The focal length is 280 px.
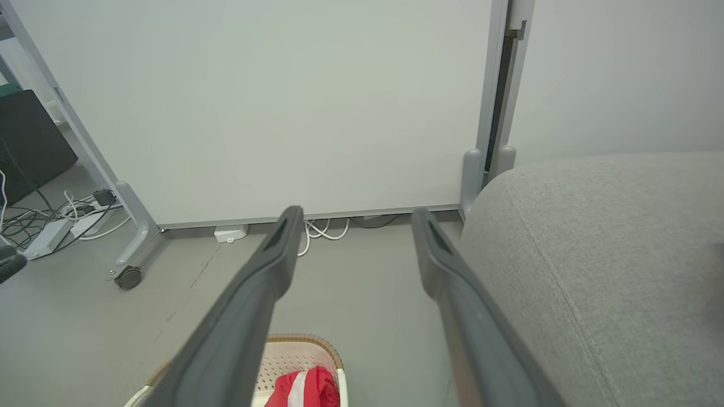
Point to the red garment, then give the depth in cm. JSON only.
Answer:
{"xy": [302, 393], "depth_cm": 40.9}

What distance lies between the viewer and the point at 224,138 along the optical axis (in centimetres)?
67.6

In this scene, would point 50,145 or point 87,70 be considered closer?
point 87,70

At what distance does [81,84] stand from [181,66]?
266 mm

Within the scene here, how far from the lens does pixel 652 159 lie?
35.0cm

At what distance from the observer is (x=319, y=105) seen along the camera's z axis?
2.030 feet

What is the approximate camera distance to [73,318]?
68.8 cm

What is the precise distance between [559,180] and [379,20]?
1.385ft

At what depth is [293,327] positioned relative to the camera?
1.999 feet

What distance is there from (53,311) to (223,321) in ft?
3.539

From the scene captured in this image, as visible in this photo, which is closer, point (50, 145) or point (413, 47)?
point (413, 47)

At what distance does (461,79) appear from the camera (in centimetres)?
57.5

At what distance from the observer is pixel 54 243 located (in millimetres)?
954

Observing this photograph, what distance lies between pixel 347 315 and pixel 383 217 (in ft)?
1.107

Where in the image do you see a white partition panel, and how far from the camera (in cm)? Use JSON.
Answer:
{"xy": [271, 102], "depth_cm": 61.9}

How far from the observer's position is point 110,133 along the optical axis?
2.223 feet

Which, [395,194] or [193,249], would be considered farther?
[193,249]

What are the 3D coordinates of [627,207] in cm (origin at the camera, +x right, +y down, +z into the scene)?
(27.6, 0.7, 27.2)

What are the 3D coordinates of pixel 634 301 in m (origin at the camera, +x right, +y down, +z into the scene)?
(0.211, 0.077, 0.200)
